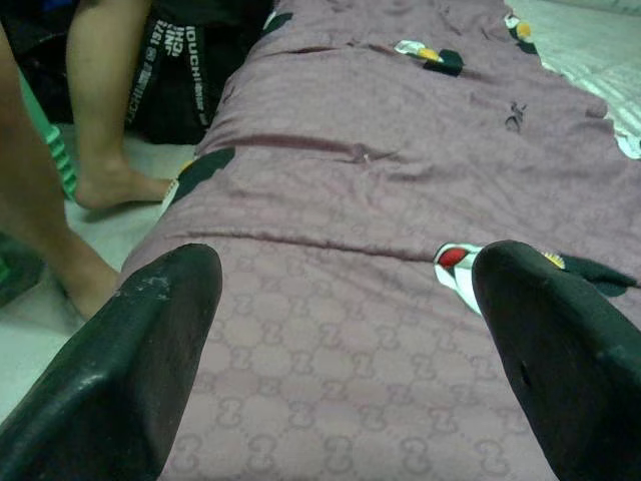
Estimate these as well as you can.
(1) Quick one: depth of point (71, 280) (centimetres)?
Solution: It's about 71.3 cm away.
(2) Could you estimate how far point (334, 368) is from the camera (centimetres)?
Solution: I'd estimate 21.9 cm.
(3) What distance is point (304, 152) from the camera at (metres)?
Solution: About 0.405 m from the camera.
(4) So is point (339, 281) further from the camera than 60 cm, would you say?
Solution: No.
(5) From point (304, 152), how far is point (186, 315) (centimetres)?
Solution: That's roughly 34.1 cm.
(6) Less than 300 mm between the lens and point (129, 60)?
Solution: No.
